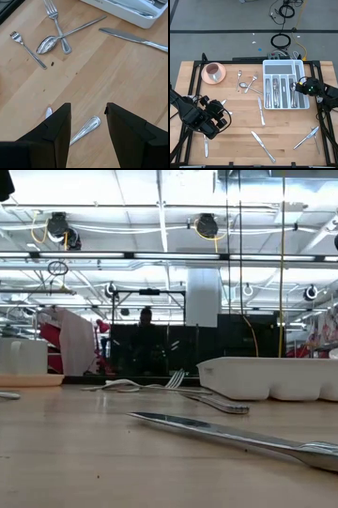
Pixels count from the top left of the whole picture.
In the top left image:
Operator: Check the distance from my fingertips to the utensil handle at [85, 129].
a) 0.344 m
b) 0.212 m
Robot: b
